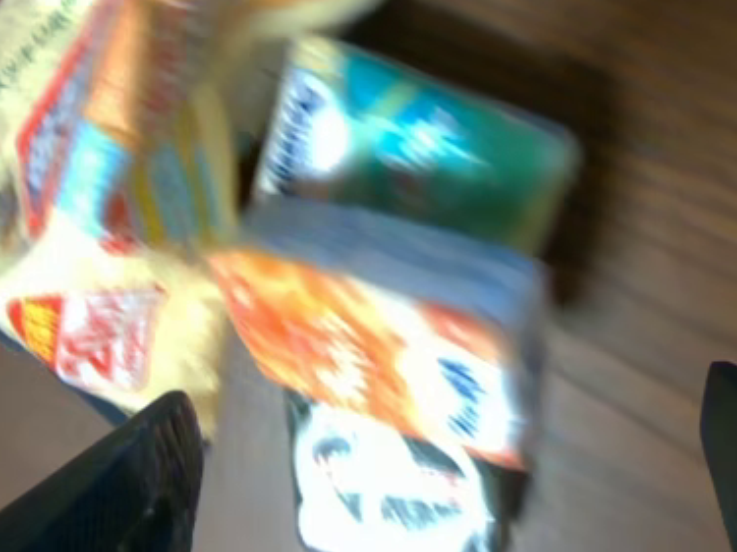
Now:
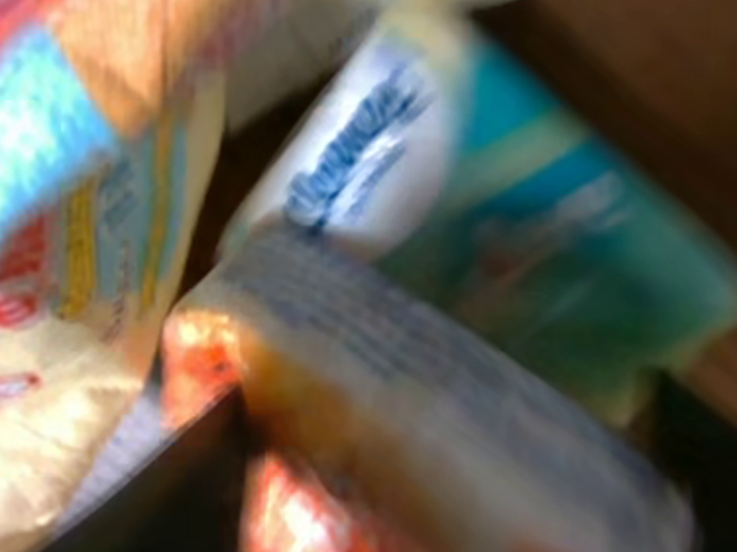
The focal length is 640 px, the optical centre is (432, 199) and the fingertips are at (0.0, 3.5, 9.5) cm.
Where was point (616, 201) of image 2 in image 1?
[456, 117]
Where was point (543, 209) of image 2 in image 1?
[413, 136]
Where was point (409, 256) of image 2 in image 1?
[345, 187]
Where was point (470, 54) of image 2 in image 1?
[339, 60]
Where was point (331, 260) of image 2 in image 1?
[297, 200]
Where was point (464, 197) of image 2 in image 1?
[363, 144]
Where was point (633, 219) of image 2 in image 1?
[474, 124]
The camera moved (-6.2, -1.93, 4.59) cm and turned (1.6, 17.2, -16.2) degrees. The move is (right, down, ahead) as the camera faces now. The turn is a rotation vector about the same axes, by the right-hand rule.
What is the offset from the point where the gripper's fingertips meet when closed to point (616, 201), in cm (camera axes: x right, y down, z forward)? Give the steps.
Same point in image 1: (456, 117)
Lens distortion: small
Corrected for the turn = (456, 117) rotated by (-1.6, -17.2, 16.2) degrees = (283, 115)
Parallax in x = 283 - 616 = -333 px
Pixels from centre = 283 - 432 = -149 px
Depth = (focal length * move right - pixels from centre * move ahead) / parallax = (640 * (-6.2) - (-149) * 4.59) / (-333) = (-3968 - (-683.91)) / (-333) = -3284.09 / (-333) = 9.9 cm
Right of the camera = (x - centre x) * depth / focal length = (616 - 432) * 9.9 / 640 = 2.8 cm
Down from the camera = (y - centre y) * depth / focal length = (201 - 199) * 9.9 / 640 = 0.0 cm
Offset = (right, down, depth) - fingertips = (2.8, 0.0, 9.9) - (0.0, 3.5, 9.5) = (2.8, -3.5, 0.4) cm
Would closing now pinch that exact spot? no
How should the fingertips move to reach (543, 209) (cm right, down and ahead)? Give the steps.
Same point in image 1: (413, 136)
Lens distortion: small
Corrected for the turn = (413, 136) rotated by (-1.6, -17.2, 16.2) degrees = (233, 120)
Parallax in x = 233 - 543 = -310 px
Pixels from centre = 233 - 432 = -199 px
Depth = (focal length * move right - pixels from centre * move ahead) / parallax = (640 * (-6.2) - (-199) * 4.59) / (-310) = (-3968 - (-913.41)) / (-310) = -3054.59 / (-310) = 9.9 cm
Right of the camera = (x - centre x) * depth / focal length = (543 - 432) * 9.9 / 640 = 1.7 cm
Down from the camera = (y - centre y) * depth / focal length = (209 - 199) * 9.9 / 640 = 0.2 cm
Offset = (right, down, depth) - fingertips = (1.7, 0.2, 9.9) - (0.0, 3.5, 9.5) = (1.7, -3.3, 0.4) cm
Would closing now pinch that exact spot? no
